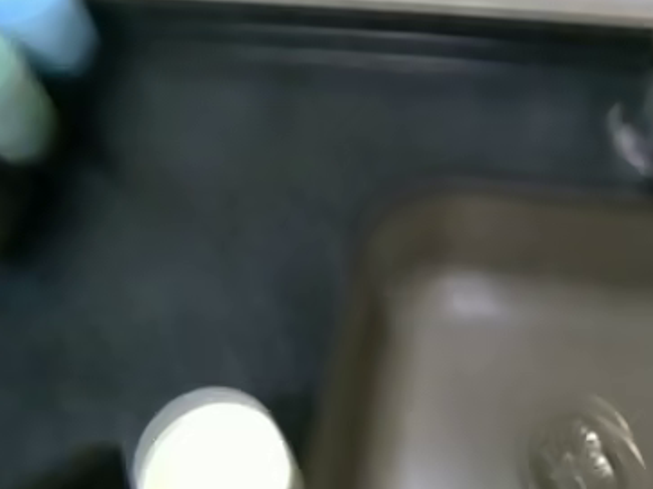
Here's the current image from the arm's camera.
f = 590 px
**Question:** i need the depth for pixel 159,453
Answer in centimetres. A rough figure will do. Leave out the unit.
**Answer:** 32

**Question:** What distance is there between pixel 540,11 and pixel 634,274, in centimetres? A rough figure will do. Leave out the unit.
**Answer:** 29

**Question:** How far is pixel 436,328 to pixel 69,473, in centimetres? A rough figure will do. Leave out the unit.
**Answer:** 34

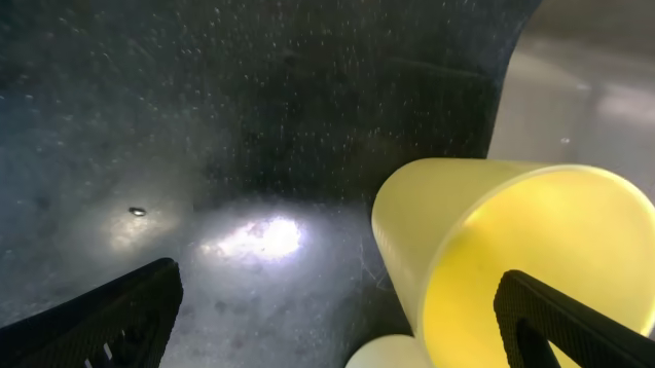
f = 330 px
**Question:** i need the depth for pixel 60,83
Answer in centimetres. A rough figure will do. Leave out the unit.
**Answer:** 13

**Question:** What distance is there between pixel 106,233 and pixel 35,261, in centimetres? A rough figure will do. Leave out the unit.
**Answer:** 3

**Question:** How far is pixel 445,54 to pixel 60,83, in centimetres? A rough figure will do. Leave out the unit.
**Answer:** 17

